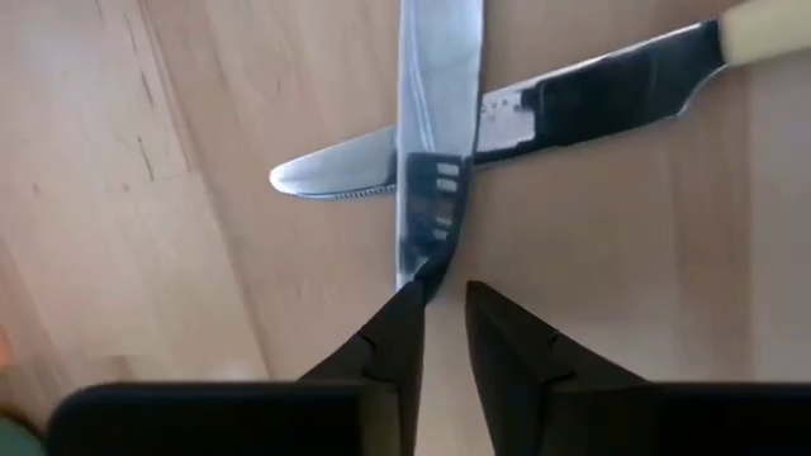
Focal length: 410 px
If the camera were rotated 180 degrees about its viewing axis, would the polished handle near 764,24 appear to the left of the gripper?
Answer:
yes
Which way, leftward or rightward in the camera's view, must the polished handle near 764,24 be slid to knock into the silver knife near 440,23?
Answer:
leftward
